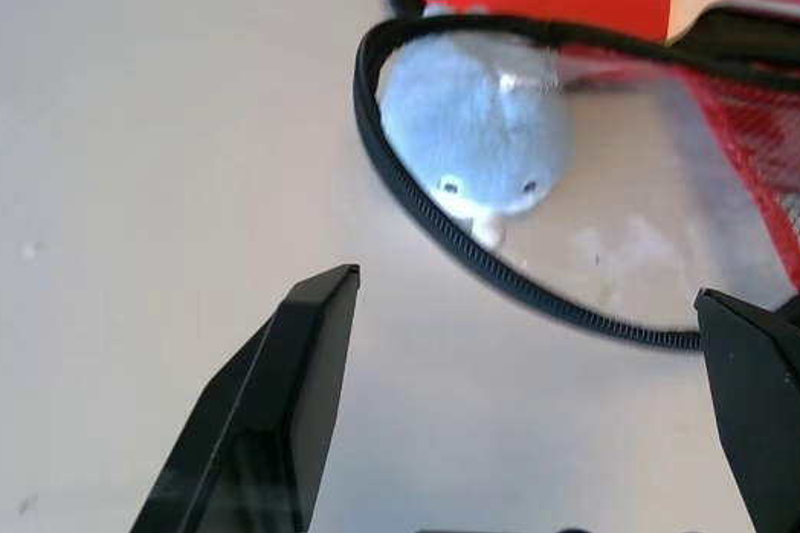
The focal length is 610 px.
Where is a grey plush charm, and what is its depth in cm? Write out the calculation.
Pixel: (472, 106)
Edge pixels: (408, 45), (553, 185)
Apparent span = √((553 − 408)² + (185 − 45)²) = 202 px
Actual span ≈ 8.0 cm
Distance = focal length × actual span / apparent span = 610 × 8.0 / 202 = 24.2 cm
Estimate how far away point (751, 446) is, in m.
0.100
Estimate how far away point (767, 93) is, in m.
0.302
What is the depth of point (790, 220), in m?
0.279
